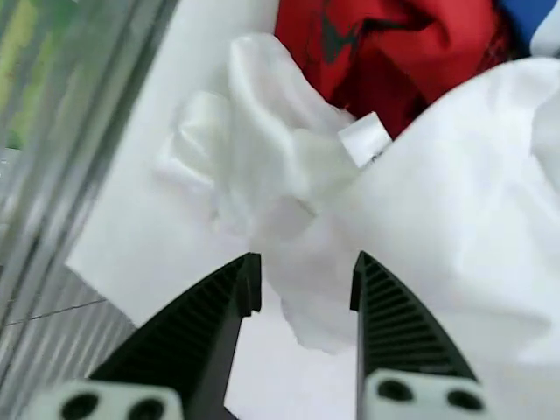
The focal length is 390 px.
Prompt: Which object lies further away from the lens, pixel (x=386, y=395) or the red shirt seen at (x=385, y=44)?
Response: When pixel (x=386, y=395) and the red shirt seen at (x=385, y=44) are compared by camera distance, the farther is the red shirt seen at (x=385, y=44).

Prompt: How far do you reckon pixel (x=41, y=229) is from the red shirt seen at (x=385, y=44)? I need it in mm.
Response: The red shirt seen at (x=385, y=44) lies at a distance from pixel (x=41, y=229) of about 313 millimetres.

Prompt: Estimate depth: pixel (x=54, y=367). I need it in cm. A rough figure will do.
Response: The camera sees pixel (x=54, y=367) at a depth of 37 centimetres.

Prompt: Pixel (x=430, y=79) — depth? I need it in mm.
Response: In camera coordinates, pixel (x=430, y=79) has a depth of 140 millimetres.

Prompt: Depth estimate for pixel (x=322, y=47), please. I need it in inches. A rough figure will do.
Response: The z-distance from the camera to pixel (x=322, y=47) is 7 inches.

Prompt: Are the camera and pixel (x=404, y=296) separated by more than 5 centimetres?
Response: Yes.

